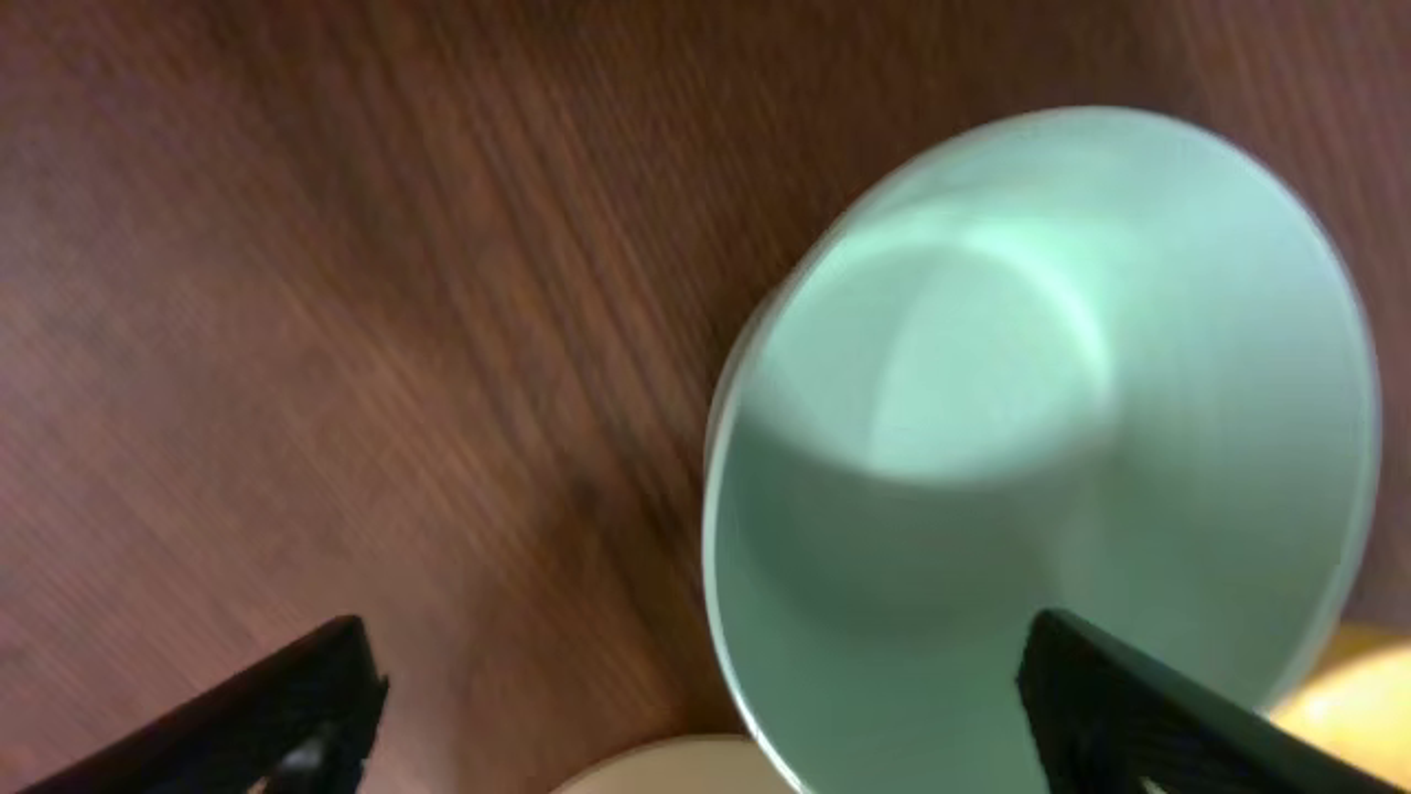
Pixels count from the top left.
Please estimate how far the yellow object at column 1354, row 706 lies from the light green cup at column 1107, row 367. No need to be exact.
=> 3 in
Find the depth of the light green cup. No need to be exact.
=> 6 in
